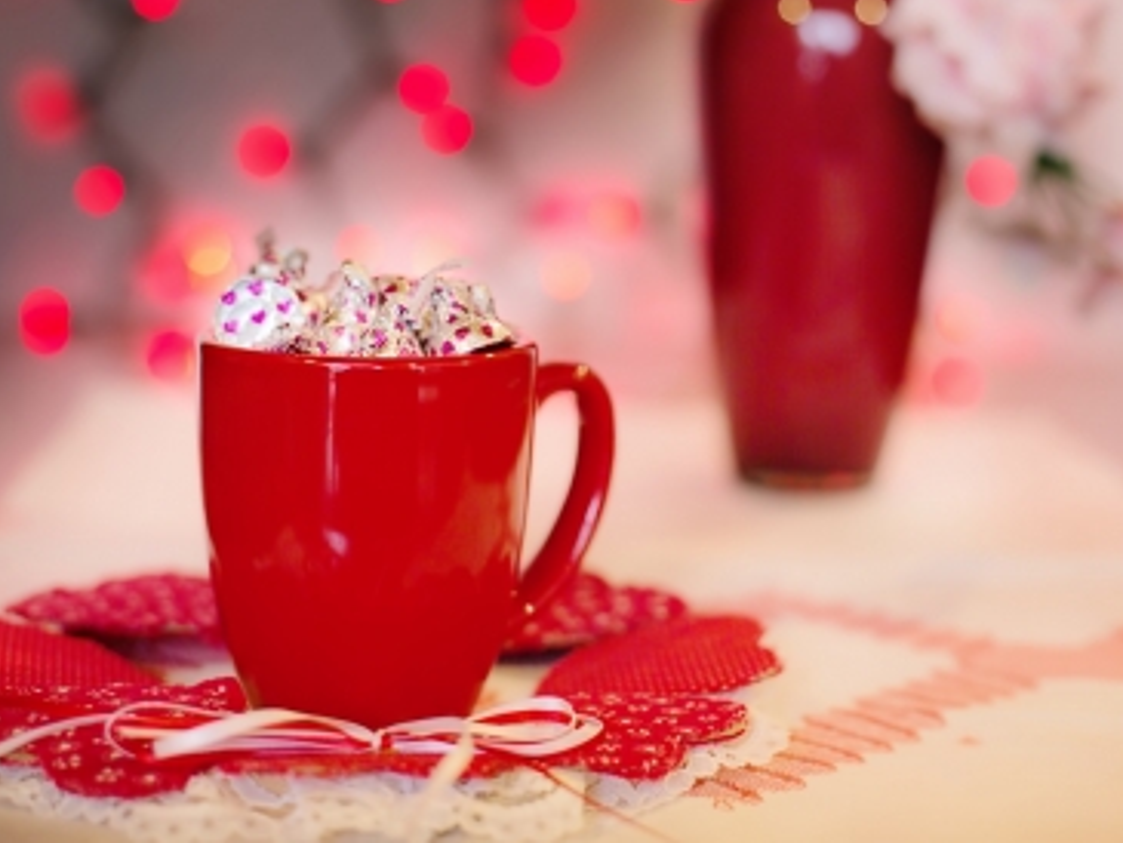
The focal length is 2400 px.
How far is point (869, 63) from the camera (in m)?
0.950
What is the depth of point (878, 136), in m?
0.954
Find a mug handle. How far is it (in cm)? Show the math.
Pixel: (579, 490)
Opposite edges: (527, 619), (592, 370)
Apparent span = sqrt((592 - 527)^2 + (619 - 370)^2) = 257 px
Real span ≈ 7.3 cm
Depth = focal length * real span / apparent span = 2400 * 7.3 / 257 = 68.2 cm
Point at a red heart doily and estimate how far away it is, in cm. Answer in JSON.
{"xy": [103, 684], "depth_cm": 65.3}
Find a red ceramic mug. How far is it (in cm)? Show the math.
Pixel: (383, 521)
Opposite edges: (223, 629), (598, 379)
Apparent span = sqrt((598 - 223)^2 + (629 - 379)^2) = 451 px
Real span ≈ 11.8 cm
Depth = focal length * real span / apparent span = 2400 * 11.8 / 451 = 62.8 cm
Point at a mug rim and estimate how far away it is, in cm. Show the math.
Pixel: (373, 361)
Opposite edges: (198, 349), (536, 355)
Apparent span = sqrt((536 - 198)^2 + (355 - 349)^2) = 338 px
Real span ≈ 9.0 cm
Depth = focal length * real span / apparent span = 2400 * 9.0 / 338 = 63.9 cm
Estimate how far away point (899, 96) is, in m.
0.952
